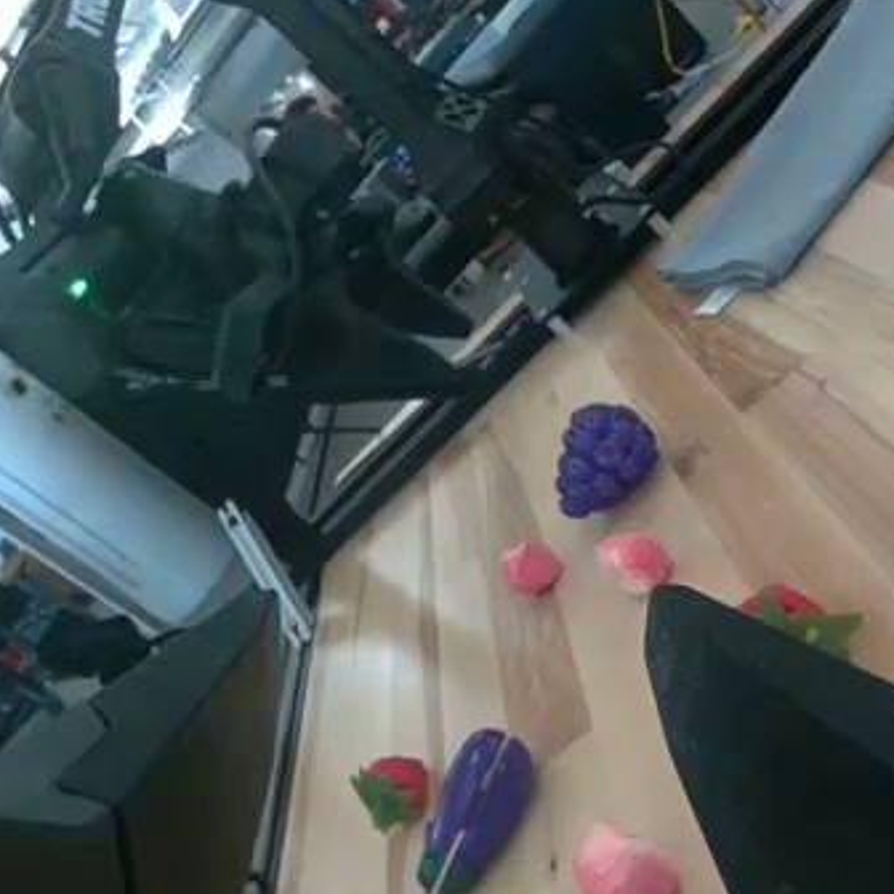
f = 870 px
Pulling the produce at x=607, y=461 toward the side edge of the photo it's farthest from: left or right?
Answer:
Left
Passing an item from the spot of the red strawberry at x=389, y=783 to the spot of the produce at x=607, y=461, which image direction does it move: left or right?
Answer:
Right
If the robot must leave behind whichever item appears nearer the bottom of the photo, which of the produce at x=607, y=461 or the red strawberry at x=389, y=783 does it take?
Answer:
The produce
